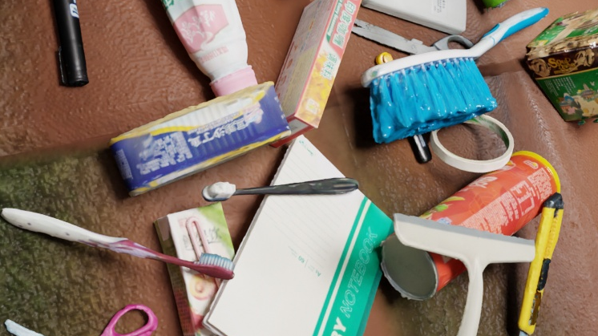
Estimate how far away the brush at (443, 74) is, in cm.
78.5
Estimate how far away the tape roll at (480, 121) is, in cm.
77.2
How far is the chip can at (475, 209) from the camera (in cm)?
73.7
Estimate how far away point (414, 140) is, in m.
0.764
